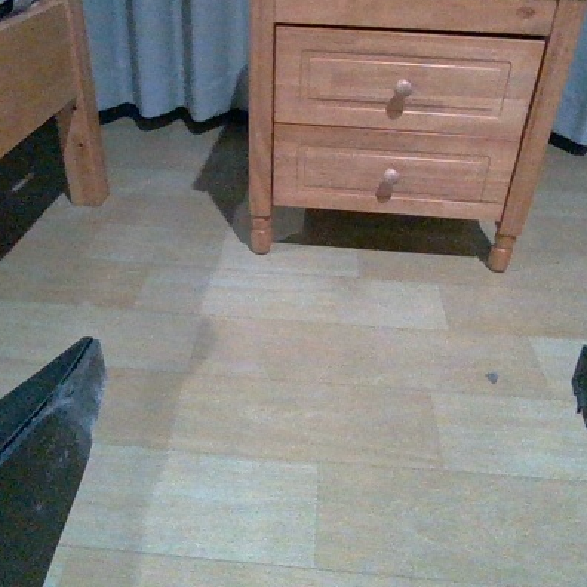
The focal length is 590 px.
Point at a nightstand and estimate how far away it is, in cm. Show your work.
Location: (411, 57)
Opposite edges: (249, 84), (556, 107)
Span in the image = sqrt((556 - 249)^2 + (107 - 84)^2) = 308 px
True span: about 42.7 cm
Depth = focal length * true span / span in the image = 590 * 42.7 / 308 = 81.8 cm
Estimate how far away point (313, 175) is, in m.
0.910
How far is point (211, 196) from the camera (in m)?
1.221
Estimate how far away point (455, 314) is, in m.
0.910
